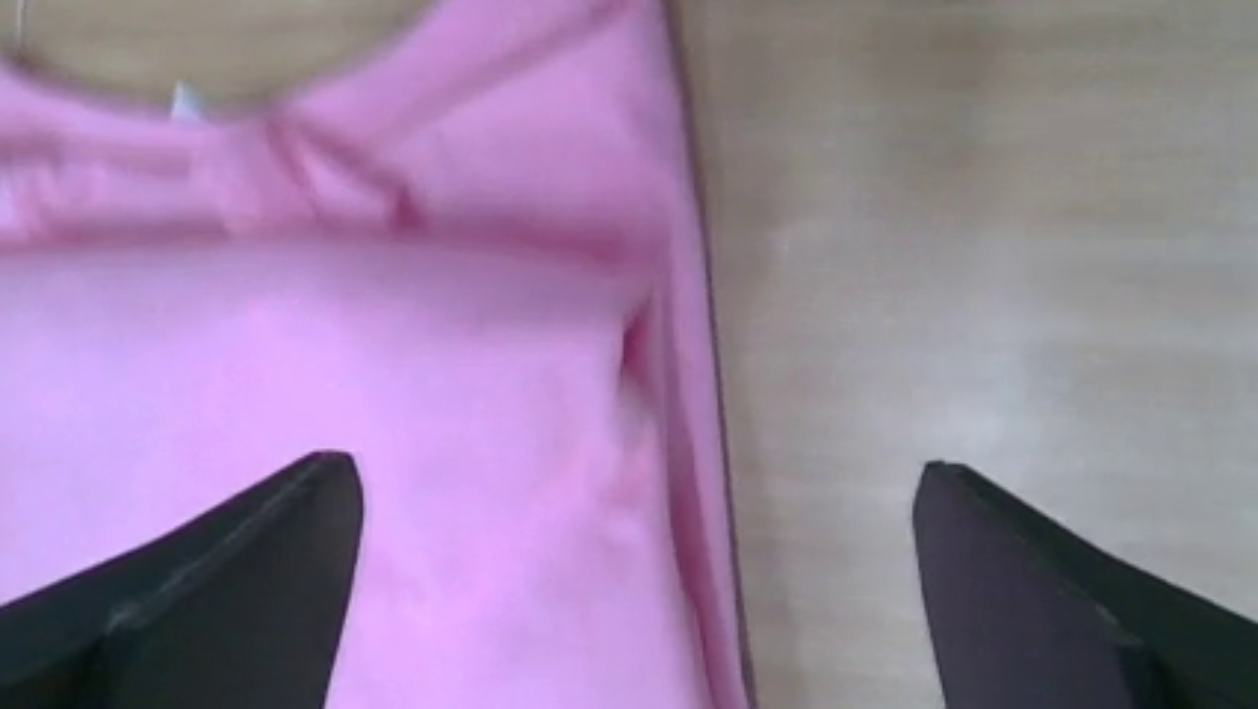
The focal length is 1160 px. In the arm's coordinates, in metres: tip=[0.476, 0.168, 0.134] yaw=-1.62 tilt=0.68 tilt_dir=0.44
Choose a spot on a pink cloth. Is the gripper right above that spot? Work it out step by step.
Pink cloth: pixel (426, 267)
Where the gripper would land: (824, 285)
Gap right in the picture ~ -0.089 m
Gap up in the picture ~ 0.000 m
Picture right, in the arm's axes = (cos(yaw), sin(yaw)) = (cos(-1.62), sin(-1.62)) = (-0.049, -0.999)
Picture up, in the arm's axes = (-sin(yaw), cos(yaw)) = (0.999, -0.049)
Move = gap right * picture right + gap up * picture up = -0.089 * (-0.049, -0.999) + 0.000 * (0.999, -0.049) = (0.004, 0.089) m
Goal = tip + move = (0.476, 0.168) + (0.004, 0.089) = (0.480, 0.257) m
Length of the move = sqrt(0.004**2 + 0.089**2) = 0.089 m
Lined up (within 0.02 m)? 0.089 >= 0.02, so no
